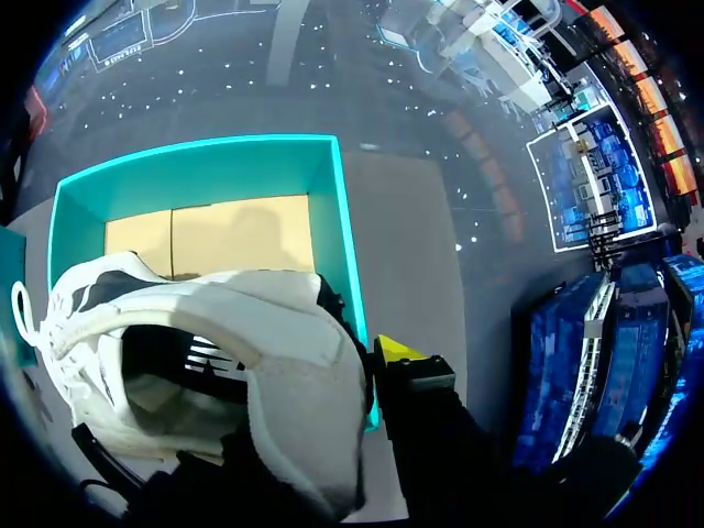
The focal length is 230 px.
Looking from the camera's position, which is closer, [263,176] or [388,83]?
[263,176]

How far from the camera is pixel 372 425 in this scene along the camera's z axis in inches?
7.23

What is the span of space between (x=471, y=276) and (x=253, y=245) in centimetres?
42.2

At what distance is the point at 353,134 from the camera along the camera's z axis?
39.7 centimetres

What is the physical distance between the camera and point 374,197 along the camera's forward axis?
38.8 cm

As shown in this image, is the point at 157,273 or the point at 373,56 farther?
the point at 373,56

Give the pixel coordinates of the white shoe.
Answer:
(221, 352)

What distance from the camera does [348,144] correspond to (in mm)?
389

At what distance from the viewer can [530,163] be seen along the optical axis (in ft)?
2.337

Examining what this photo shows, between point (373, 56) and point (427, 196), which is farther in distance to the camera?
point (373, 56)

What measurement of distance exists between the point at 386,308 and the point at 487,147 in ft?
1.889

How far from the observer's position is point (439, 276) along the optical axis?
414mm

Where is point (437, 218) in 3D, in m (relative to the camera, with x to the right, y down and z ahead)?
(0.156, -0.069, 0.434)

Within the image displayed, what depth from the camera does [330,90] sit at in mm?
395

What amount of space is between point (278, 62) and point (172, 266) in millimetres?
458

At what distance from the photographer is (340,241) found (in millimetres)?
211

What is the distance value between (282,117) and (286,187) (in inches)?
6.57

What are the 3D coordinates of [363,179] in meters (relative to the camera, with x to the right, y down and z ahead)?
(0.011, -0.126, 0.386)
